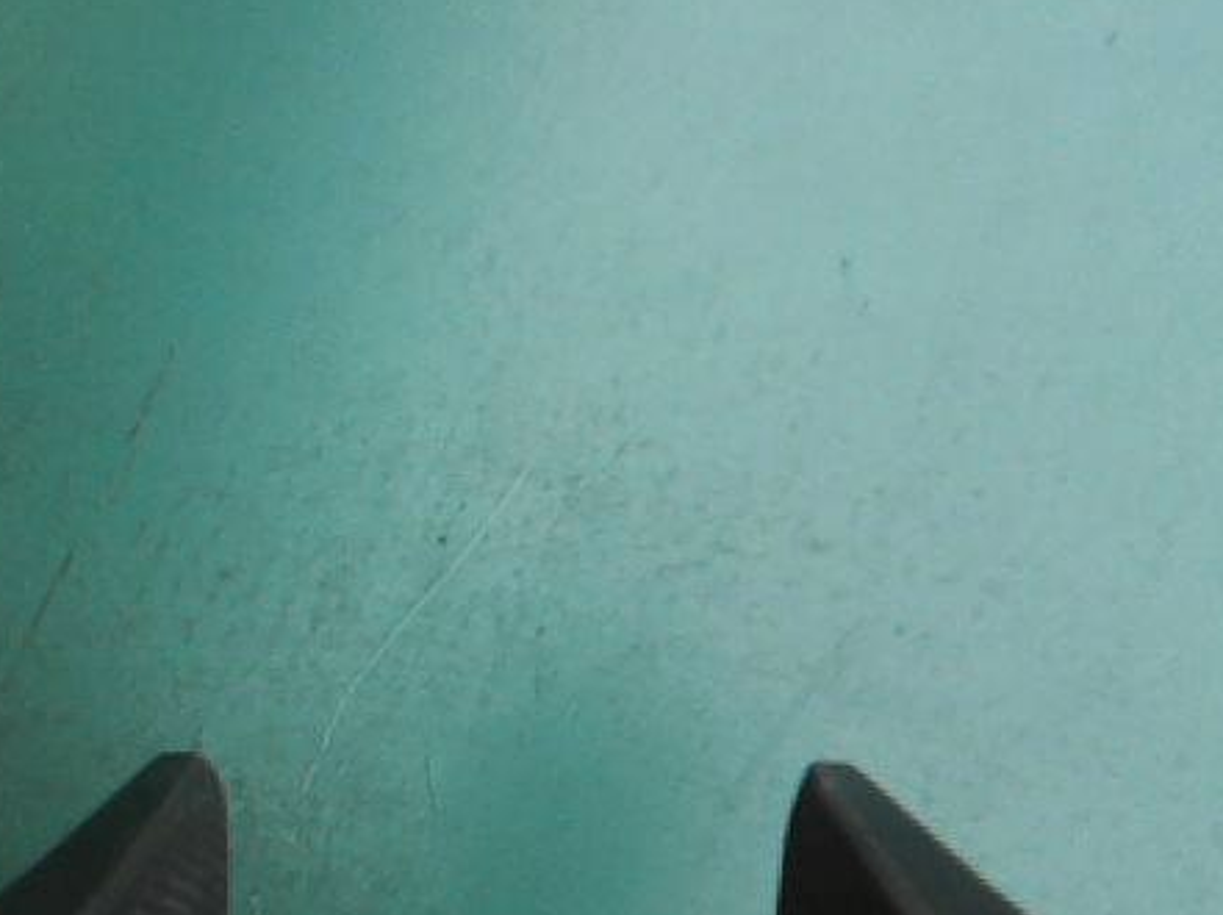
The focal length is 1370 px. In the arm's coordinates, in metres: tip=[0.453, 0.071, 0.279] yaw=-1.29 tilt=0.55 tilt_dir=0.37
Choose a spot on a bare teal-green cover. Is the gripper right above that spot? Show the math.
Bare teal-green cover: pixel (575, 311)
Spot straight below the gripper: (530, 794)
Gap right in the picture ~ 0.009 m
Gap up in the picture ~ 0.112 m
Picture right, in the arm's axes = (cos(yaw), sin(yaw)) = (cos(-1.29), sin(-1.29)) = (0.277, -0.961)
Picture up, in the arm's axes = (-sin(yaw), cos(yaw)) = (0.961, 0.277)
Move = gap right * picture right + gap up * picture up = 0.009 * (0.277, -0.961) + 0.112 * (0.961, 0.277) = (0.110, 0.022) m
Goal = tip + move = (0.453, 0.071) + (0.110, 0.022) = (0.563, 0.093) m
Distance to move = sqrt(0.110**2 + 0.022**2) = 0.112 m
Lined up (within 0.02 m)? 0.112 >= 0.02, so no
